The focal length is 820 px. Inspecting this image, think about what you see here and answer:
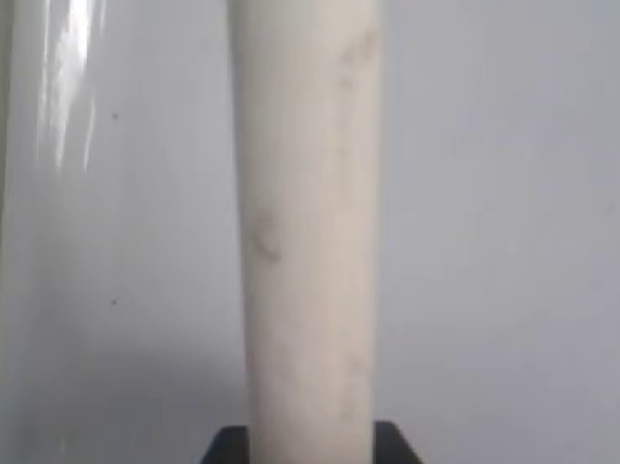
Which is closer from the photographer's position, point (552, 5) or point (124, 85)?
point (552, 5)

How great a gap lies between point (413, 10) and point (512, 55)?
0.02m

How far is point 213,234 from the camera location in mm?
155

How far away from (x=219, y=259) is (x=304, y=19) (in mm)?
92

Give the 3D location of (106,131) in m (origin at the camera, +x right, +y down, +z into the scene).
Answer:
(-0.040, -0.020, 0.161)

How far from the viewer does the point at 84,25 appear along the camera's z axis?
0.518ft

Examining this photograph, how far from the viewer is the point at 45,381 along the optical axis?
0.553 ft

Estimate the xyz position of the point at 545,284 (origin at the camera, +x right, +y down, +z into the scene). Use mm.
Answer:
(38, 9, 134)

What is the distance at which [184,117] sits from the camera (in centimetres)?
15.4

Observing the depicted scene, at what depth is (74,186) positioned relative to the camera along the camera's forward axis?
162 mm

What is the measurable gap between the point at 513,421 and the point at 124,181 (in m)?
0.09

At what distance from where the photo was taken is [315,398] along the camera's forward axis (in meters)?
0.08

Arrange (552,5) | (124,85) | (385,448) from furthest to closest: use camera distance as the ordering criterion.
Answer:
(124,85)
(552,5)
(385,448)

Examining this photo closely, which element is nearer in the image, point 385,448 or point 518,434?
point 385,448

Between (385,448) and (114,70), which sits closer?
(385,448)

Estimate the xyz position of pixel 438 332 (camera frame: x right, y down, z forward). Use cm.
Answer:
(2.2, 1.7, 14.1)

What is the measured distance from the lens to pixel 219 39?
150 millimetres

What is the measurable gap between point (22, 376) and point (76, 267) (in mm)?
26

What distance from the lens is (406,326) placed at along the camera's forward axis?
0.14 metres

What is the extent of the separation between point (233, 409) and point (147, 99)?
62mm

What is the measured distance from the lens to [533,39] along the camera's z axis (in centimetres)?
13.1

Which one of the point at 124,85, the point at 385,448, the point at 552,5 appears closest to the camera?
the point at 385,448

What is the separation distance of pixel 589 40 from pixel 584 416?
5.9 cm
